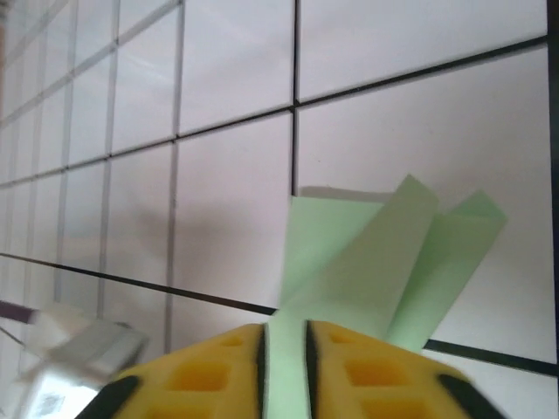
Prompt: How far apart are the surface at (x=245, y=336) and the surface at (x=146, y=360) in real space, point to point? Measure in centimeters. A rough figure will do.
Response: 19 centimeters

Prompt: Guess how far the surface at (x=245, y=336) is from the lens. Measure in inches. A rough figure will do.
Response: 3 inches

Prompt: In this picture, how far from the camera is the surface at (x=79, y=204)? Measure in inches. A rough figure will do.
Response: 13 inches

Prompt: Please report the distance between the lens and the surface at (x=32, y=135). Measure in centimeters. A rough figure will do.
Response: 44 centimeters

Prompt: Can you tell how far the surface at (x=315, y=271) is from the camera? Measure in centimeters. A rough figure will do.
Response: 15 centimeters

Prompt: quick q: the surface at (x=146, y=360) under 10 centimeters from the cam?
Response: nope

